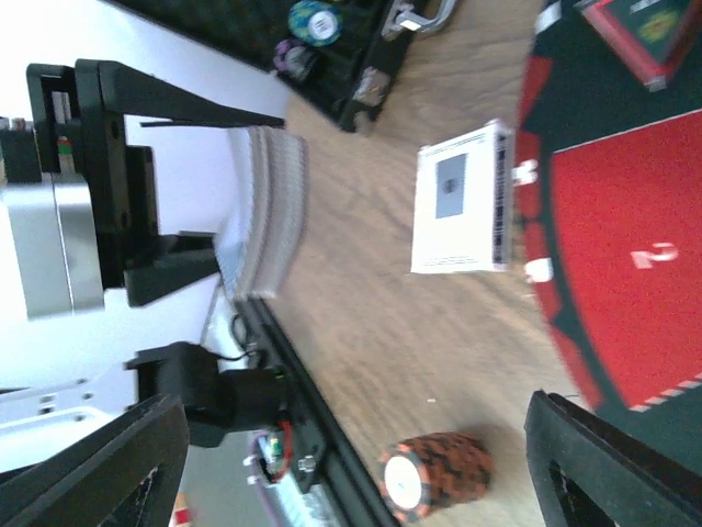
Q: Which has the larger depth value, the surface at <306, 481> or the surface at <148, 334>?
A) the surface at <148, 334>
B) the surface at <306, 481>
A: A
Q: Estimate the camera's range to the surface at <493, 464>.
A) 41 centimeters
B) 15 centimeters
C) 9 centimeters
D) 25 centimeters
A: D
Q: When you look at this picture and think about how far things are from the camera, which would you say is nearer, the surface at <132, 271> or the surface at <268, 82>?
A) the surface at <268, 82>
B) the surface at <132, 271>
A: B
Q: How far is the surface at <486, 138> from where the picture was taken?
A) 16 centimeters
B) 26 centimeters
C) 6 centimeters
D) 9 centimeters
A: B
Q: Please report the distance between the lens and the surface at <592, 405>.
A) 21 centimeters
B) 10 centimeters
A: A
